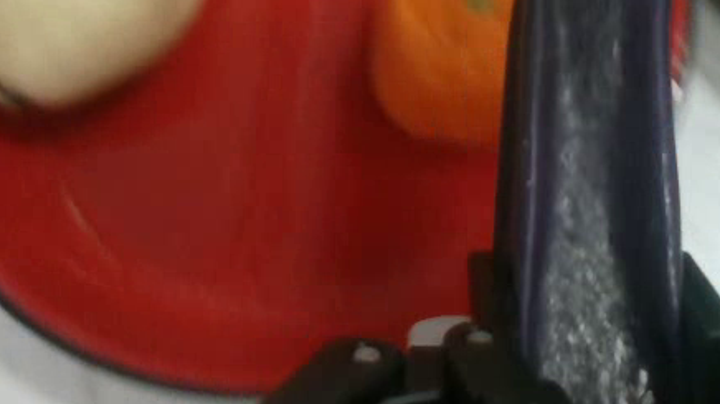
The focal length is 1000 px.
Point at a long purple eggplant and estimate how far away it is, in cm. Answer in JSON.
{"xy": [588, 188], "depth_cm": 16.1}
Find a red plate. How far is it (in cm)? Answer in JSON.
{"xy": [213, 221], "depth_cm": 31.8}
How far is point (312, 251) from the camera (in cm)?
31.4
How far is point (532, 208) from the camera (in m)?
0.161
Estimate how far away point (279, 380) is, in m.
0.273
